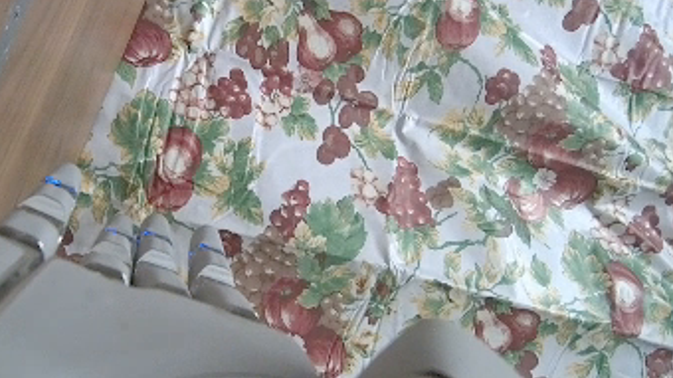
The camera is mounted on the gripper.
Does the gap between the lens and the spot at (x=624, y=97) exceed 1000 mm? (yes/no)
No
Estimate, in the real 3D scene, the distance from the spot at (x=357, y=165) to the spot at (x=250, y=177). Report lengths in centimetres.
14.5 cm
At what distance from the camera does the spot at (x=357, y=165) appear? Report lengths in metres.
0.586 m
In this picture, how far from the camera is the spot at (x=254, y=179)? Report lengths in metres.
0.518 m
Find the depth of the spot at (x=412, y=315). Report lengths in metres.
0.583 m
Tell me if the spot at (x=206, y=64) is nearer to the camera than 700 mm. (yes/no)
Yes
